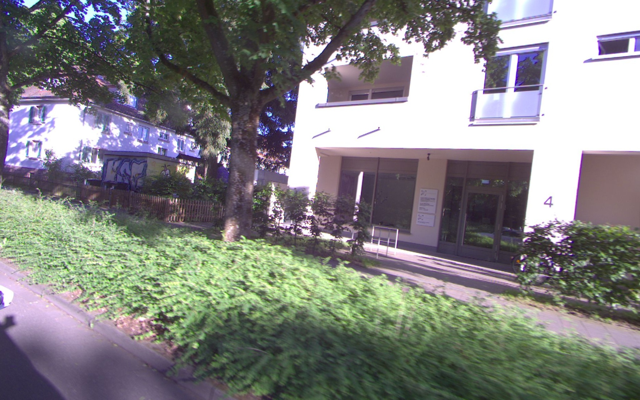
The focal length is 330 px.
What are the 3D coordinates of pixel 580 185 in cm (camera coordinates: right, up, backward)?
(853, 76, -1081)

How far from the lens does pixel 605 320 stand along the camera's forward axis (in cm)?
553

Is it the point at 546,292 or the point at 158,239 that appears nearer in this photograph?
the point at 158,239

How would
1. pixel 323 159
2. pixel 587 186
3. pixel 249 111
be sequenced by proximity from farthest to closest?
pixel 323 159
pixel 587 186
pixel 249 111

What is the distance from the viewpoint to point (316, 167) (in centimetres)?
1393

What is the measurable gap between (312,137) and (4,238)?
33.1 ft

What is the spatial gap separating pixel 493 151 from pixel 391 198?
24.4ft

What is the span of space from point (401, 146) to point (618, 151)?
5869 millimetres

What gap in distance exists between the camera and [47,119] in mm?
26640

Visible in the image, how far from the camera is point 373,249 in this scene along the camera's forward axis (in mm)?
11650

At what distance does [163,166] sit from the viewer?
18.3 metres

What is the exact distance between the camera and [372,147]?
1229 centimetres

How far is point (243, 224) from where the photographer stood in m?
4.68

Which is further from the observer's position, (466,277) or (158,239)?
(466,277)

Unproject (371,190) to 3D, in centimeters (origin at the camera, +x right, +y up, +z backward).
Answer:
(279, 98, -1826)

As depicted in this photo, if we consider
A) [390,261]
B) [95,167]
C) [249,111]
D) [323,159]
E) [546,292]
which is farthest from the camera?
[95,167]

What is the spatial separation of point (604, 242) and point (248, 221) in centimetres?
599

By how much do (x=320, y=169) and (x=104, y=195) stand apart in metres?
9.51

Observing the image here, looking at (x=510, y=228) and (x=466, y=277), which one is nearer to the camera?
(x=466, y=277)

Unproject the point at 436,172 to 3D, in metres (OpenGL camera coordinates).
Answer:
(4.61, 1.43, -13.24)

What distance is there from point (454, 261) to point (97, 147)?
28540 millimetres

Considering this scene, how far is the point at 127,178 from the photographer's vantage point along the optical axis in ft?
60.4

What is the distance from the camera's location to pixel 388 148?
11962 mm
